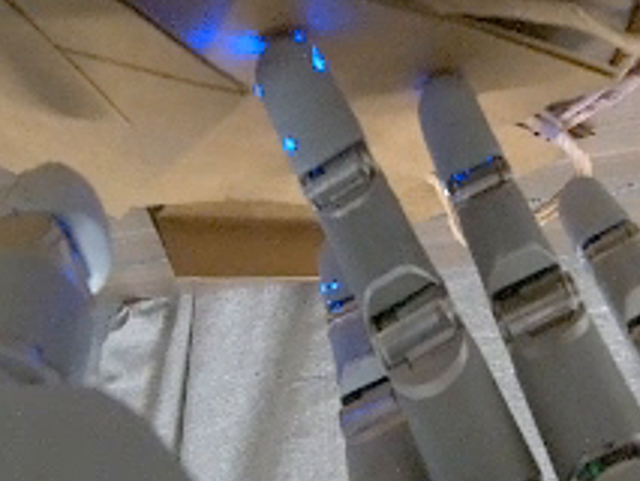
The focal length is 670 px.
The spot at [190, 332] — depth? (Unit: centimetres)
Around 83.6 cm.
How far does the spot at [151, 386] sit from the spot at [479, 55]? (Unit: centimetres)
Around 78.4 cm.
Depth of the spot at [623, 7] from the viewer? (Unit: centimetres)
Around 12.9 cm.
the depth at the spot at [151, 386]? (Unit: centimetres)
Around 85.2 cm.
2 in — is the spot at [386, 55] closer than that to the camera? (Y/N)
N.
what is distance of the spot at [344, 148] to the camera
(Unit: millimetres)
Around 114 mm.
